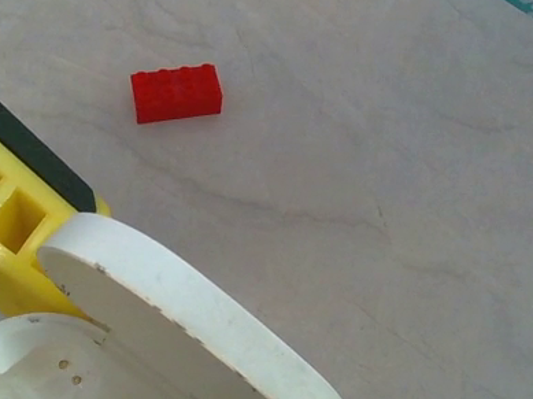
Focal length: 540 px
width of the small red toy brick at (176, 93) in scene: 36 mm.
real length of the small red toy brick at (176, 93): 65 mm.
